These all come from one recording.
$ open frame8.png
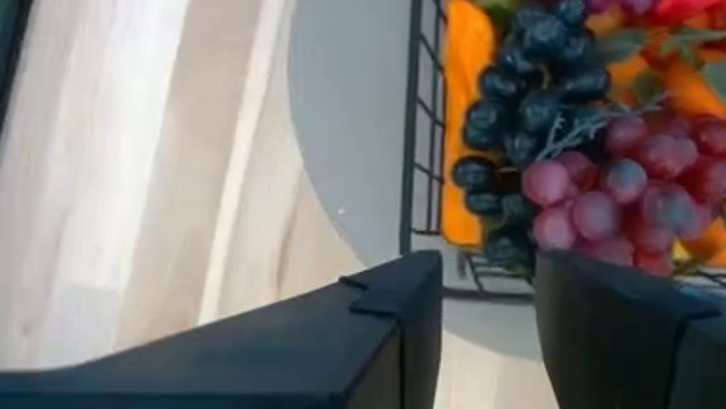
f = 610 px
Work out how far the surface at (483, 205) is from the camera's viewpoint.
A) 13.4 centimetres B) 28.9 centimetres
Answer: B
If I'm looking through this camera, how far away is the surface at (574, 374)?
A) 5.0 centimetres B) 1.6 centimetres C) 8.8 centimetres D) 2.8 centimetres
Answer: C
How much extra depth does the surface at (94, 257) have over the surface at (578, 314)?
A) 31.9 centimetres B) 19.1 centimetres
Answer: A
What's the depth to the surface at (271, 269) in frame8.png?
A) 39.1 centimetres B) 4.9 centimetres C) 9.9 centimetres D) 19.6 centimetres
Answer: A
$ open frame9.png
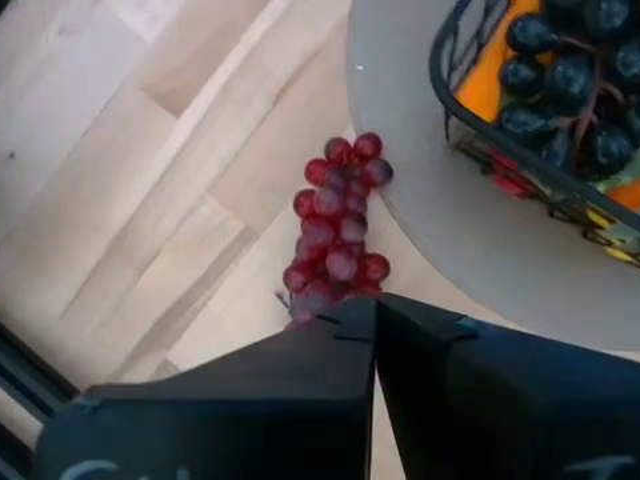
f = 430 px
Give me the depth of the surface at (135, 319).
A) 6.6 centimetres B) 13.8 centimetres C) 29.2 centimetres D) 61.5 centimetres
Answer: C
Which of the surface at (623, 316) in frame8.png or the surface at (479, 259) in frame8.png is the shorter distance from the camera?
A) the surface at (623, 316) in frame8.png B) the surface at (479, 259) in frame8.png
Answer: A
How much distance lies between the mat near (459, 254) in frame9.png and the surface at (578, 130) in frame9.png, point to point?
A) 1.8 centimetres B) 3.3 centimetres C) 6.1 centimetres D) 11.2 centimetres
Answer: D
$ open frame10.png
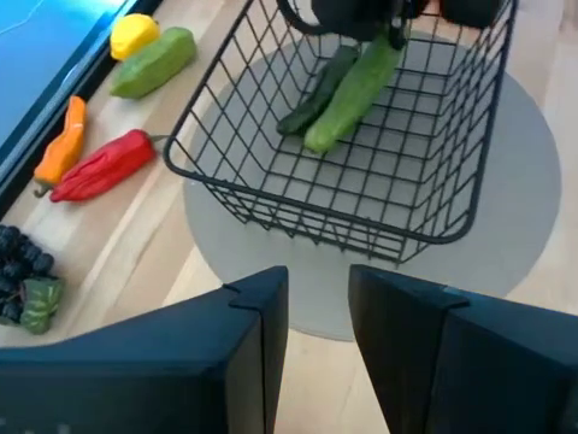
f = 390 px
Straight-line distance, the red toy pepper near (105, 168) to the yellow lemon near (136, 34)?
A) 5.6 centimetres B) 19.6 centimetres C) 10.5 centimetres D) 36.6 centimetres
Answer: B
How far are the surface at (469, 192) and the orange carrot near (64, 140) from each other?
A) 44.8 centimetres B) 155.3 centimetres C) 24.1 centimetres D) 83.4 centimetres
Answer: A
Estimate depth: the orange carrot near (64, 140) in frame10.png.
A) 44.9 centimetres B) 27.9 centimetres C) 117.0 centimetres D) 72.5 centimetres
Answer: A
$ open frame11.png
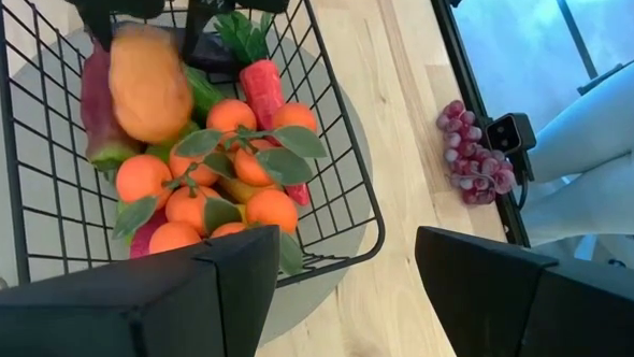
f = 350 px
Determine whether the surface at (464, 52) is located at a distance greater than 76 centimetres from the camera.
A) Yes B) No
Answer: B
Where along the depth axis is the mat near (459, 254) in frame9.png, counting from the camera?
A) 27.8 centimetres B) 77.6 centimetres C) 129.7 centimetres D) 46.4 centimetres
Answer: A
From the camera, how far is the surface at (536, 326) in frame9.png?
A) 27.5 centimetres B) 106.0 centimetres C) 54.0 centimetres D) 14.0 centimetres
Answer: A
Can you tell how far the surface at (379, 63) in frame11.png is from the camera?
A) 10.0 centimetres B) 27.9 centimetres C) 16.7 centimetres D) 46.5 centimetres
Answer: D
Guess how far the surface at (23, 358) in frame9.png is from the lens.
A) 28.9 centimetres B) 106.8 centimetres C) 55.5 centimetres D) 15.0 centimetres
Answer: A
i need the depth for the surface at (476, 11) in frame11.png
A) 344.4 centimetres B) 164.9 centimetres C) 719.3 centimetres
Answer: B
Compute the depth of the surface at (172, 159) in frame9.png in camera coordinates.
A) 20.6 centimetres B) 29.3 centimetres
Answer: B
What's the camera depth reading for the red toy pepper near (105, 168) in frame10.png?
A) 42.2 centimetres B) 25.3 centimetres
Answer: A
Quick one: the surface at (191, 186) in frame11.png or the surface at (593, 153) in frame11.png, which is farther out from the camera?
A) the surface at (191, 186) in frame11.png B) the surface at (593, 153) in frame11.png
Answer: B
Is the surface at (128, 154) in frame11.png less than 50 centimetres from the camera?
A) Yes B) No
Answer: A
